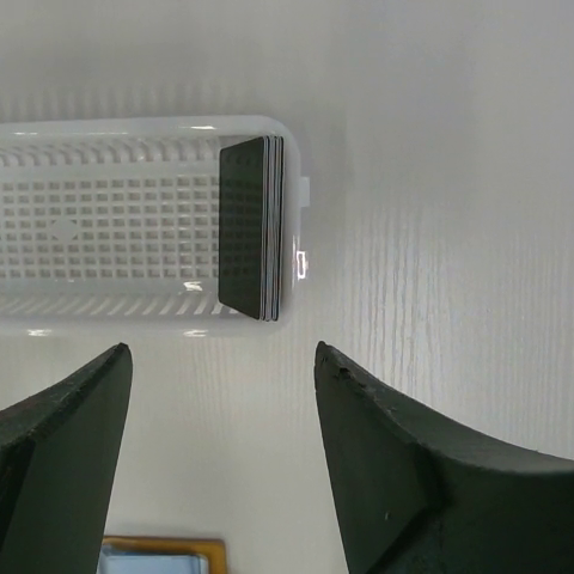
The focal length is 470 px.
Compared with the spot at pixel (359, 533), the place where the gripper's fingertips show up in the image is higher.
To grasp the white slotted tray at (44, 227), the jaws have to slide left.
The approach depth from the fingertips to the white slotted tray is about 12.6 cm.
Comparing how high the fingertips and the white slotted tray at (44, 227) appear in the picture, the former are lower.
